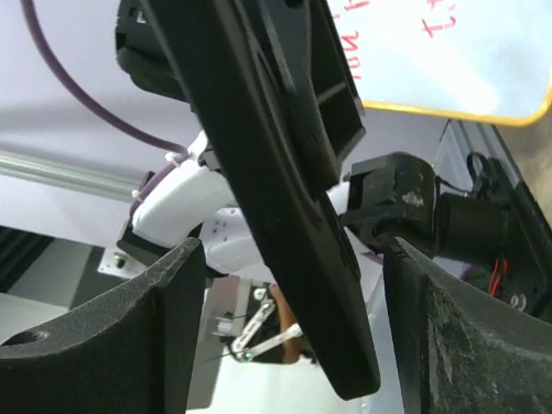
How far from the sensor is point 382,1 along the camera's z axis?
0.466 m

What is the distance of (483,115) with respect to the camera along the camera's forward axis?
1.327 ft

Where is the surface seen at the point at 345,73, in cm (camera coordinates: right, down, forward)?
(3.1, -6.0, 21.1)

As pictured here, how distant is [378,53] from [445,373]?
43.0 centimetres

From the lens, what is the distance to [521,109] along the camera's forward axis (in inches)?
15.20

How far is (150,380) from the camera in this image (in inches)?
3.67

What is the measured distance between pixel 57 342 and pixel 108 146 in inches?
30.61

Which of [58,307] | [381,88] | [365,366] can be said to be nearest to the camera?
[365,366]

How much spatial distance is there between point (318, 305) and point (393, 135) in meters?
0.637

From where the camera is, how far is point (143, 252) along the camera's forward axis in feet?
1.695

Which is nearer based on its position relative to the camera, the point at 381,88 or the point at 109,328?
the point at 109,328

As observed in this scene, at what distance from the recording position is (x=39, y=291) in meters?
3.471

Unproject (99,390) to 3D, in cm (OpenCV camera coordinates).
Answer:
(-2.5, 2.6, 7.0)

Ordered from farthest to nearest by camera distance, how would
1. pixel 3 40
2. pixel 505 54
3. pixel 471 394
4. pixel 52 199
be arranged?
pixel 52 199, pixel 3 40, pixel 505 54, pixel 471 394

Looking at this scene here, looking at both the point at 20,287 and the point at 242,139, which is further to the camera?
the point at 20,287

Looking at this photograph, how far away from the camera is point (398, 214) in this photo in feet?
1.275

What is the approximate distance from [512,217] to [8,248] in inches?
144.59

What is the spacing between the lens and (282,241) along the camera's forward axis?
10.8 centimetres

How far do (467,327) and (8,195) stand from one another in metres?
1.238

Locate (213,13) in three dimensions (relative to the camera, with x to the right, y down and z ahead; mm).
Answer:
(-11, -35, 85)

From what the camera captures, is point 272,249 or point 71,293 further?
point 71,293

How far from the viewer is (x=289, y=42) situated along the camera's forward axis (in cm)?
17.1

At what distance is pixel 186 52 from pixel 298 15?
10.1cm
